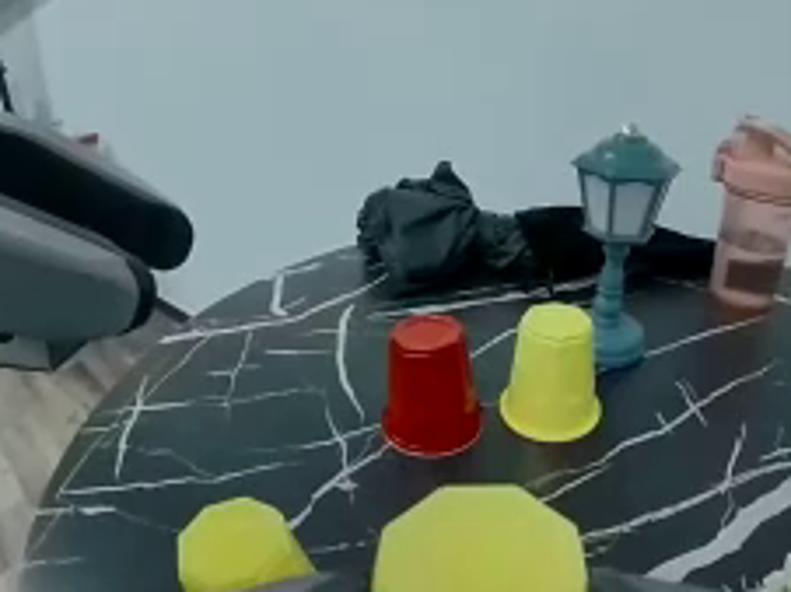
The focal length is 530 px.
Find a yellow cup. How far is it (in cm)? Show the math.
Position in the image: (554, 359)
Opposite edges: (551, 306), (551, 439)
Size in pixels = 439 - 306 = 133 px
Actual size ~ 9.2 cm
Depth = focal length * actual size / size in pixels = 530 * 9.2 / 133 = 36.7 cm
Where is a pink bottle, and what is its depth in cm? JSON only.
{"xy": [764, 162], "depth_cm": 45.5}
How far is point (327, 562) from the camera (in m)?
0.277
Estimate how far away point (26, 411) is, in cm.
146.3
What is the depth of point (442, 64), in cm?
80.1
